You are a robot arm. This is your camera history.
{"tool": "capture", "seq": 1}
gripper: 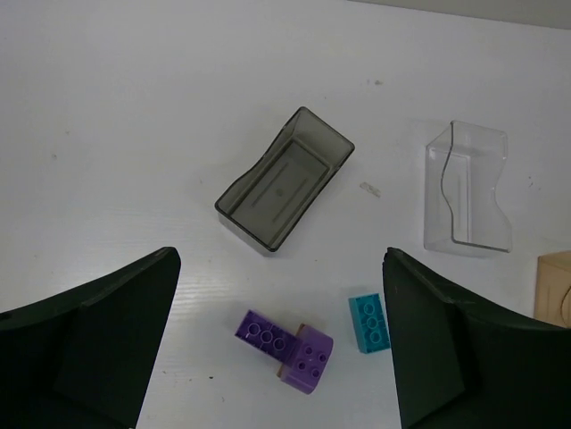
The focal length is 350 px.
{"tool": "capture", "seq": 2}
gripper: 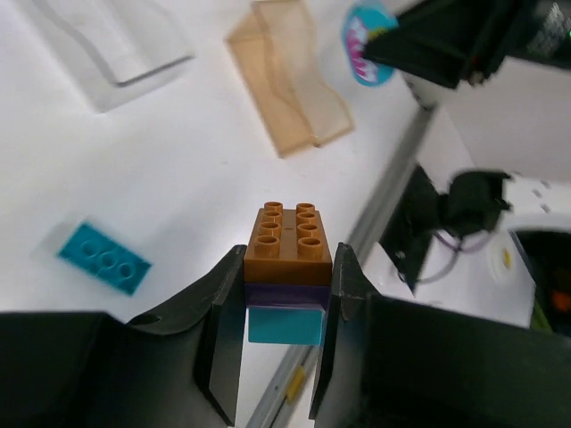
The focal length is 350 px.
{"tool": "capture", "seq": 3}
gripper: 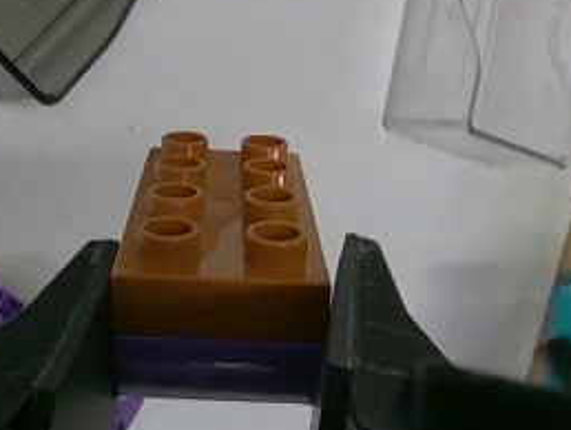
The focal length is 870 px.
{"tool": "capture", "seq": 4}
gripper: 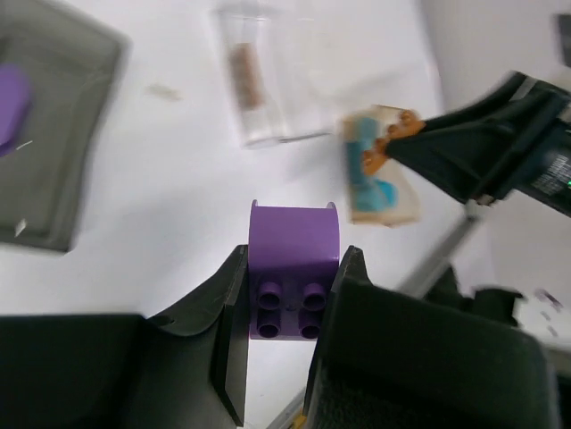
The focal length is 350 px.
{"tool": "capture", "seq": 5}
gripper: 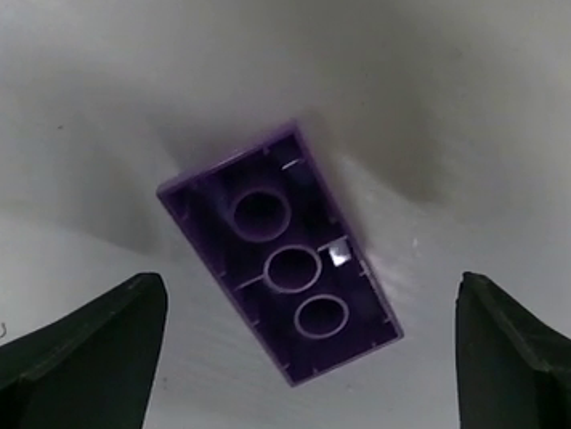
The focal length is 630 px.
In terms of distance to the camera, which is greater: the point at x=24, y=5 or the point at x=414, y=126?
The point at x=414, y=126.
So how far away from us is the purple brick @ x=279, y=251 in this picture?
13.9 cm.
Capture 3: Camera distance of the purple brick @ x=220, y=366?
13.3 cm.
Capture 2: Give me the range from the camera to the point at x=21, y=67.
26.9 cm.
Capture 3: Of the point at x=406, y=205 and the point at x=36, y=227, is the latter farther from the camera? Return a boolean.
False
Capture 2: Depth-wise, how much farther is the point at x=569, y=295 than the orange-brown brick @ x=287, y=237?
345.6 cm.
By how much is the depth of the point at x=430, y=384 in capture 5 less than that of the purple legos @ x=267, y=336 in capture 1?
18.4 cm.
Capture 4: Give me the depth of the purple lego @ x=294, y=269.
12.0 cm.
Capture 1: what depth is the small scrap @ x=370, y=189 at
46.6 cm.
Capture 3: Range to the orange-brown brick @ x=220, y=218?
15.0 cm.
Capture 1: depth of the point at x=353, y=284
43.0 cm.
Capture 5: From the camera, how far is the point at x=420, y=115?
14.9 cm.
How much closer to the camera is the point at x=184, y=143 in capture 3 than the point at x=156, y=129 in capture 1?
26.1 cm.
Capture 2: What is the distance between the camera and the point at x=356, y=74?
29.7 cm.
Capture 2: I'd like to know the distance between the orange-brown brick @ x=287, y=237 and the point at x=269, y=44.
36.5 cm.
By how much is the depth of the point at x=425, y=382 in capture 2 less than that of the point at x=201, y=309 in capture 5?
13.6 cm.
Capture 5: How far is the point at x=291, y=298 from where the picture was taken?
14.7 cm.
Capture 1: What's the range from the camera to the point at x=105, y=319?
9.5 cm.
